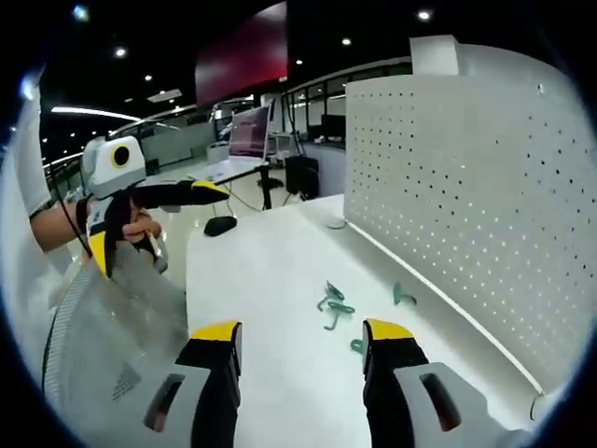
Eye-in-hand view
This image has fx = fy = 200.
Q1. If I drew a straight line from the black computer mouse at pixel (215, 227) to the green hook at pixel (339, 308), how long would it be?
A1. Roughly 38.4 centimeters.

